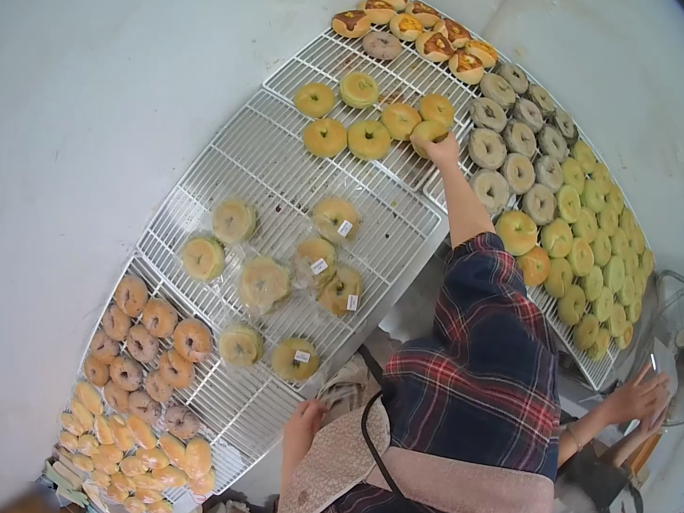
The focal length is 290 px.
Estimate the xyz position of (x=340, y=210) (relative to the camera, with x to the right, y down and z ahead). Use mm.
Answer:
(-3, -95, 605)

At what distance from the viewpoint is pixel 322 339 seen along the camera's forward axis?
624 mm

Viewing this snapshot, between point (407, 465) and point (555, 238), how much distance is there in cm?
68.8

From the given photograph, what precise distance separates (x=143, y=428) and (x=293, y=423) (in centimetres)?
51.2

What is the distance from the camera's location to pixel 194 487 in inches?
21.18

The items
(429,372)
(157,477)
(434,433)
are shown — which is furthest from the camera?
(157,477)

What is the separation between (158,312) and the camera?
57.1 cm

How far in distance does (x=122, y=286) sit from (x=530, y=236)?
0.997m

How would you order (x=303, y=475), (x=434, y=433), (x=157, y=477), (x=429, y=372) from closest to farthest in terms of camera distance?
(x=434, y=433), (x=429, y=372), (x=303, y=475), (x=157, y=477)

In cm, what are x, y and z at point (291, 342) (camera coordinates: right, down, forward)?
(-10.5, 18.2, 59.1)

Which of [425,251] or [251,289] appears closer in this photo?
[251,289]

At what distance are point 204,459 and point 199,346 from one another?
34.3cm

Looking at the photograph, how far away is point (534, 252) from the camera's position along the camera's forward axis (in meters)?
0.597

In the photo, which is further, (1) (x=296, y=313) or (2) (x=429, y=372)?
(1) (x=296, y=313)

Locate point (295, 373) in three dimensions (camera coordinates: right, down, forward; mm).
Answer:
(-99, 253, 591)

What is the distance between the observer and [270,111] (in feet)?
2.100

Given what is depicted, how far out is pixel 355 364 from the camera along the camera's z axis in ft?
1.971

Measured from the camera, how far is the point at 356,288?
60.0 cm

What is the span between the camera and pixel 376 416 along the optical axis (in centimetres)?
30.0

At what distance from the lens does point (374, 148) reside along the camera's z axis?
603mm

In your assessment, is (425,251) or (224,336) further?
(425,251)

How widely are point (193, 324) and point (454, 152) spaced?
0.655 metres

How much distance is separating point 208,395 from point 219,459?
0.213 metres
